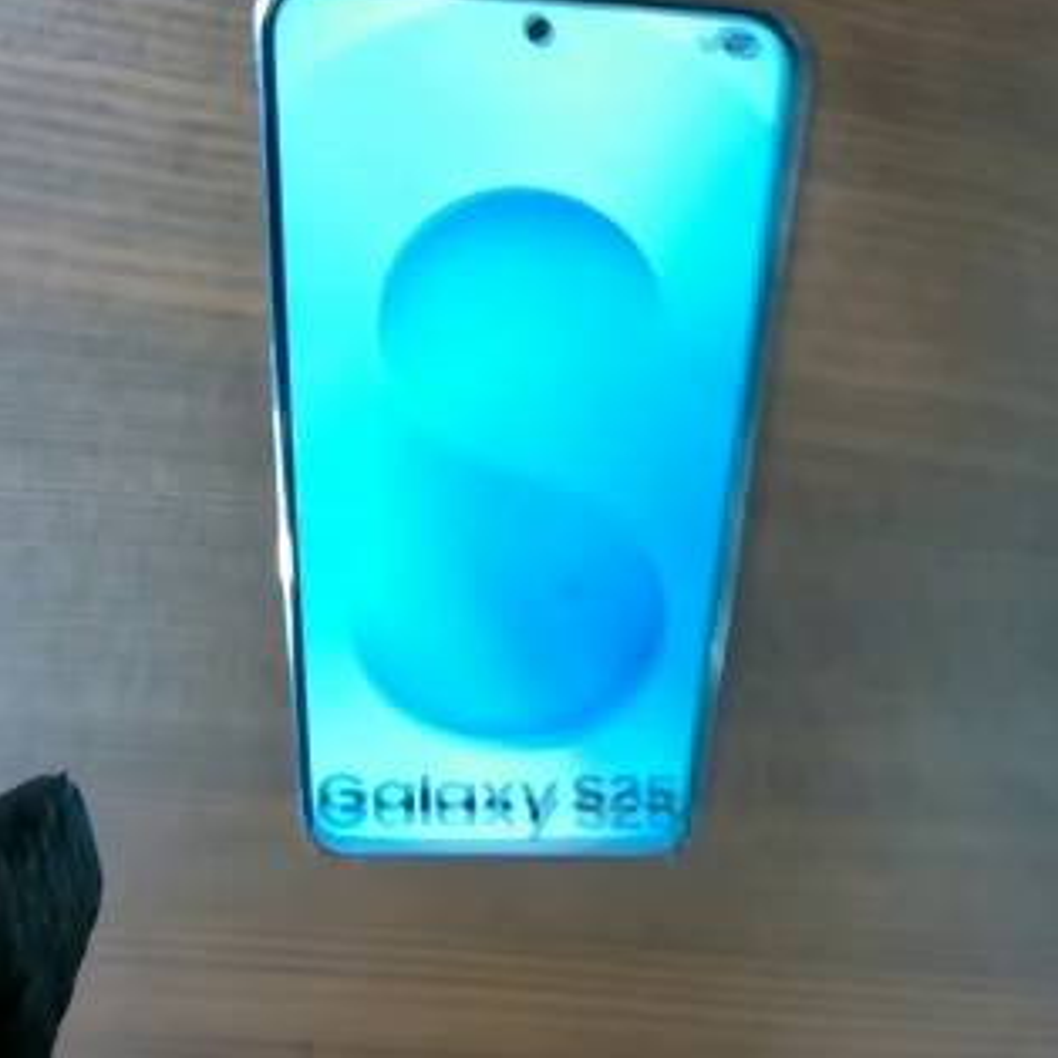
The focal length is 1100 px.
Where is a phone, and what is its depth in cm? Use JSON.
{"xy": [537, 136], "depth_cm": 14.5}
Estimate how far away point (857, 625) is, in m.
0.195
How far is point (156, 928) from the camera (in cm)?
20.7
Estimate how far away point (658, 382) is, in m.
0.161
